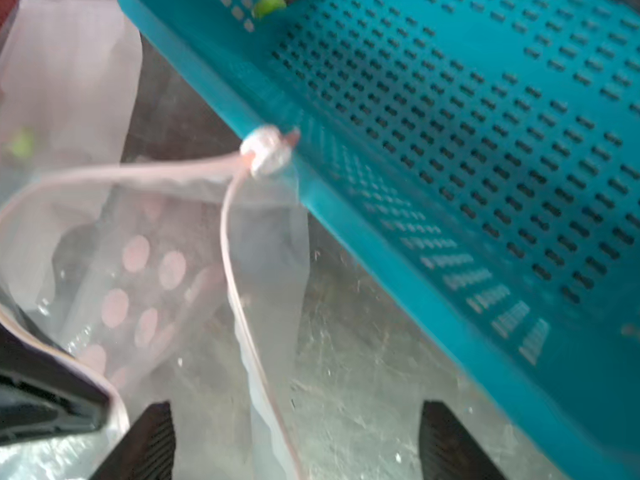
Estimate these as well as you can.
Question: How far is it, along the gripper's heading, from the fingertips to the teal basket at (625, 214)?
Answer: roughly 0.119 metres

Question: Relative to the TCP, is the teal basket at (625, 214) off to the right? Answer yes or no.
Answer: yes

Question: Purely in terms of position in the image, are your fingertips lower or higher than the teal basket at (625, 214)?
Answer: lower

